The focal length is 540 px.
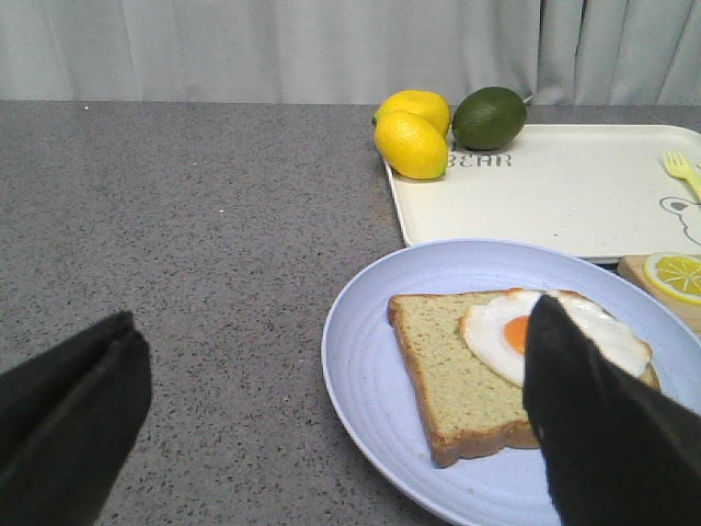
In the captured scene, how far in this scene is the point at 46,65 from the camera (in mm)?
664

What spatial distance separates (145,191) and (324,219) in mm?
177

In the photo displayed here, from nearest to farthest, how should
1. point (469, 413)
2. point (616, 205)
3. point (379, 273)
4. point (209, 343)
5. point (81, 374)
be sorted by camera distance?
point (81, 374) → point (469, 413) → point (209, 343) → point (379, 273) → point (616, 205)

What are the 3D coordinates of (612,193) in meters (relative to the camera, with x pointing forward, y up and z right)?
(0.529, 0.044, 0.256)

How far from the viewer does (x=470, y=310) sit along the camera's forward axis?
0.336 m

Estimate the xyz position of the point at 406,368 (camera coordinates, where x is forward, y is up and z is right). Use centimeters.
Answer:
(32.3, -7.8, 3.3)

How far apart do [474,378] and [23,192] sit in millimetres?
441

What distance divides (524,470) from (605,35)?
0.604 metres

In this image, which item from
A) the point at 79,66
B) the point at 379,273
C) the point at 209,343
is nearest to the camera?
the point at 209,343

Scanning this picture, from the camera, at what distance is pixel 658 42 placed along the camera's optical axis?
0.698 m

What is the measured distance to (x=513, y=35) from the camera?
0.686 meters

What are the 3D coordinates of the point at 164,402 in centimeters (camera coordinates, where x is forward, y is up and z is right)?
(30.9, -9.4, -10.7)

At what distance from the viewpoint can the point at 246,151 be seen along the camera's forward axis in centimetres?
58.9

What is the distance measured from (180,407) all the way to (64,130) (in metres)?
0.444

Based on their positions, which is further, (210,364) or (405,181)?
(405,181)

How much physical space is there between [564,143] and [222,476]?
1.714 ft

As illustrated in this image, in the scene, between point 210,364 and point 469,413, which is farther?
point 210,364

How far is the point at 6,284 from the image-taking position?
0.393 m

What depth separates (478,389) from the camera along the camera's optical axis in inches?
11.52

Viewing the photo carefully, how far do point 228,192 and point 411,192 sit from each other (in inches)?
6.94

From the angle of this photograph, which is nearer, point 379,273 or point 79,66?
point 379,273

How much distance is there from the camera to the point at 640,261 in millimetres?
407

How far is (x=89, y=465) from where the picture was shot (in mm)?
82
